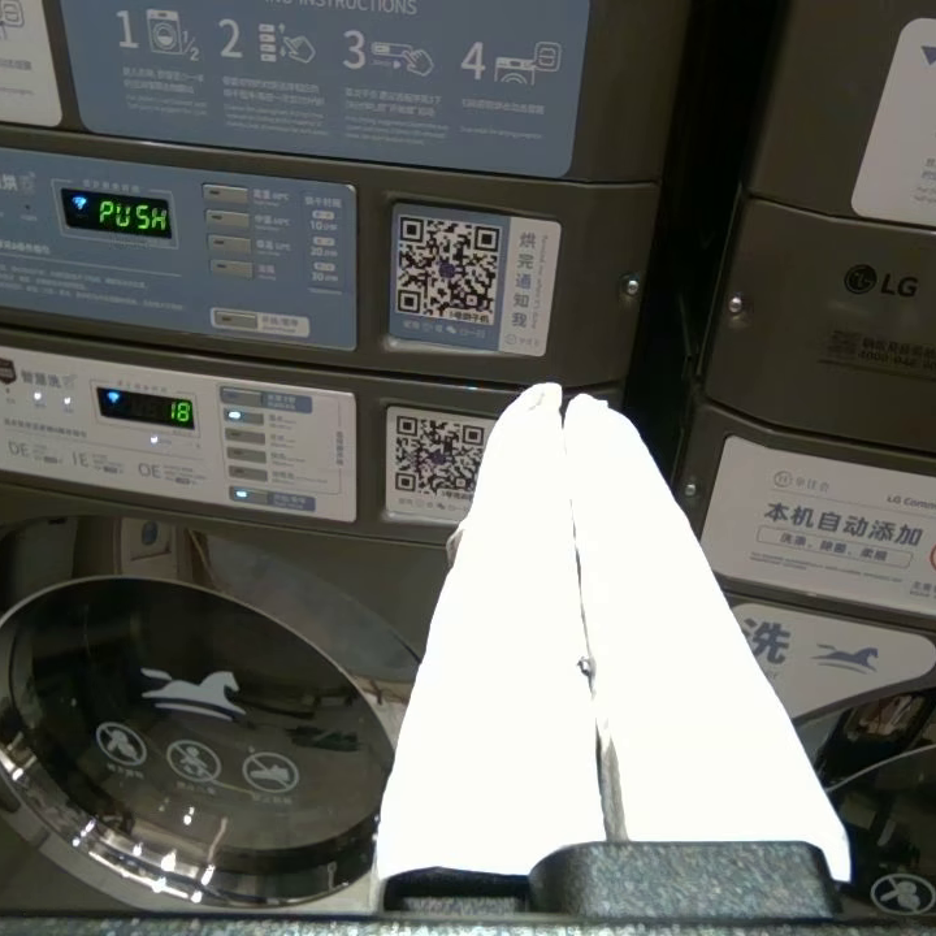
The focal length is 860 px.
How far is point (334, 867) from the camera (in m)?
0.875
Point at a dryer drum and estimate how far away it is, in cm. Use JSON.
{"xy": [186, 739], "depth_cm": 80.1}
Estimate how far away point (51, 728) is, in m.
0.834
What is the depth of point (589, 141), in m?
0.472
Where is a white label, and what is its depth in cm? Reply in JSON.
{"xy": [827, 528], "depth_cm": 56.2}
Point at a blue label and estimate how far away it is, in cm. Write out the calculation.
Position in the image: (423, 82)
Edge pixels: (76, 88), (580, 88)
Size in pixels = 580 - 76 = 504 px
Physical size: about 28.1 cm
Depth = focal length * physical size / size in pixels = 860 * 28.1 / 504 = 47.9 cm
